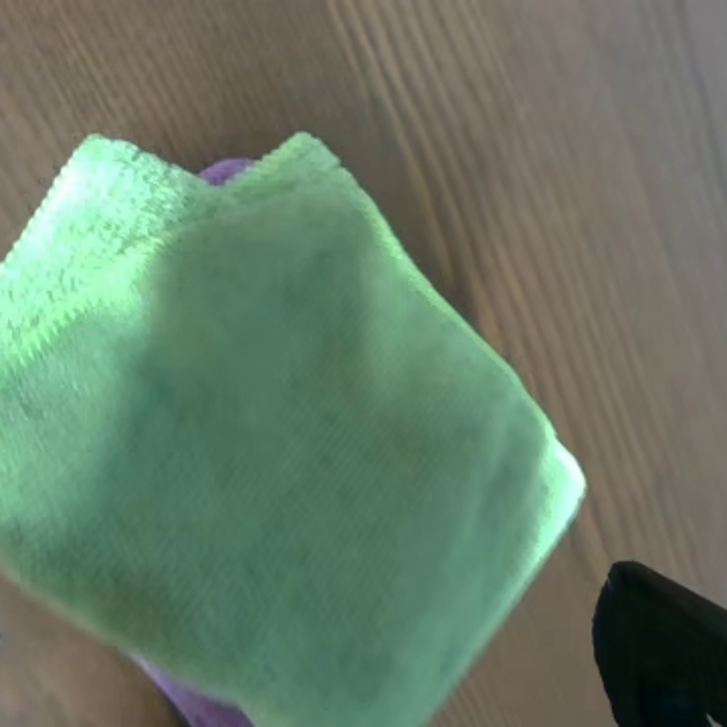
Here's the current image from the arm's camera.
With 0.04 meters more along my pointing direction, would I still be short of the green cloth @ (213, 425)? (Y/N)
Y

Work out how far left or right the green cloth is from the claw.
left: 0.015 meters

